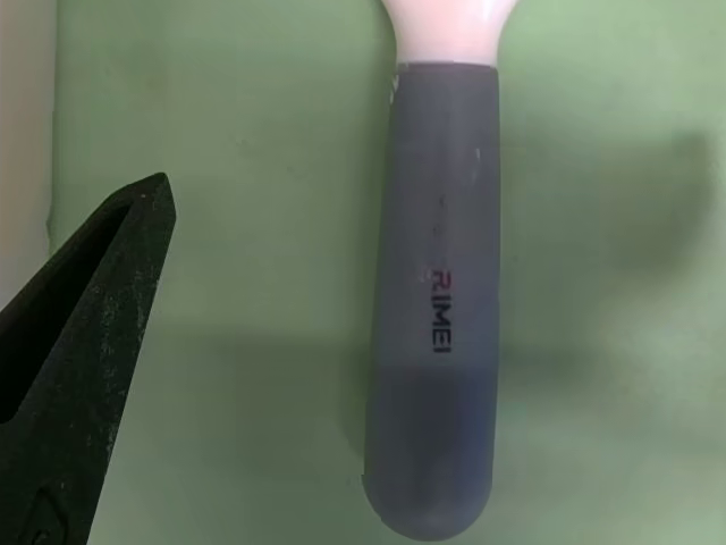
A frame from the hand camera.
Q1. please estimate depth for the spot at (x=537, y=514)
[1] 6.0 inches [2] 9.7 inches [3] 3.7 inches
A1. 1

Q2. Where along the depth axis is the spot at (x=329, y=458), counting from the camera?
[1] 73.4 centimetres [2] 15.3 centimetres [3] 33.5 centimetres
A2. 2

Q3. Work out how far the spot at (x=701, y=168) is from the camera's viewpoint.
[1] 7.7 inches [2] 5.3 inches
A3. 2

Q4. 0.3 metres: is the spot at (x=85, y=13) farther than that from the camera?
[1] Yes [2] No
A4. 2

